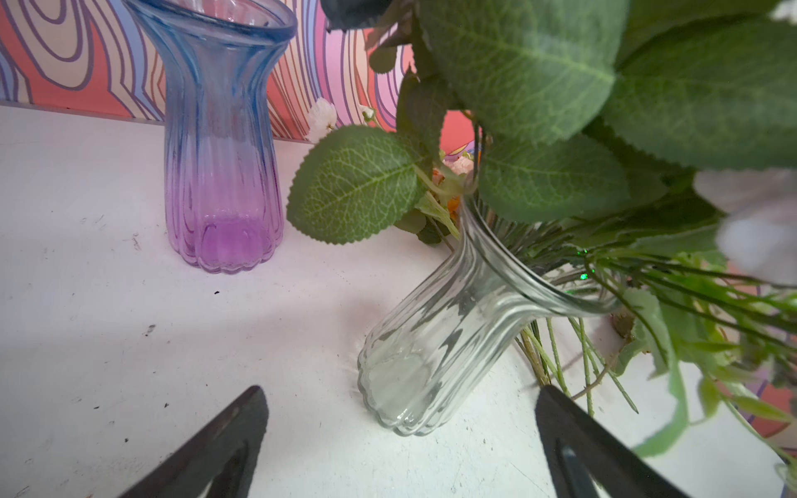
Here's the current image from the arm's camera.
Seen from the gripper's frame, the fingertips reach the purple vase by moving 10.0cm to the left, 11.3cm up and 12.8cm forward.
